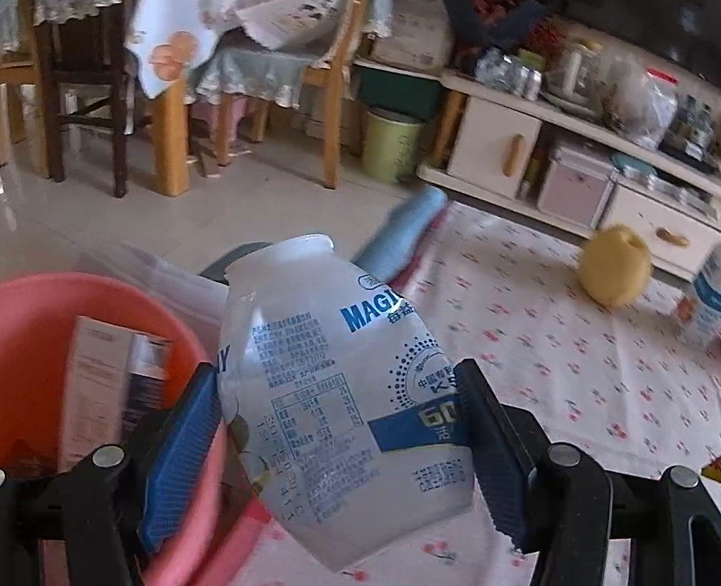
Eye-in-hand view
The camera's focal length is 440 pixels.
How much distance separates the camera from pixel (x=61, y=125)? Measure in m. 1.130 meters
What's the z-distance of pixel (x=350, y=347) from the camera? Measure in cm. 11.3 centimeters
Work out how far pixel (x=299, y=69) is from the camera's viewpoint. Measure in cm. 117.5 centimeters
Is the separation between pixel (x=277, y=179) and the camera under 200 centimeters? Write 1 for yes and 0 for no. 1
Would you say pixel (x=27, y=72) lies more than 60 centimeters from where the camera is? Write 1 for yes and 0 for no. 1
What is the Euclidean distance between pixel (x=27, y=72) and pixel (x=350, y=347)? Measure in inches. 64.3 inches
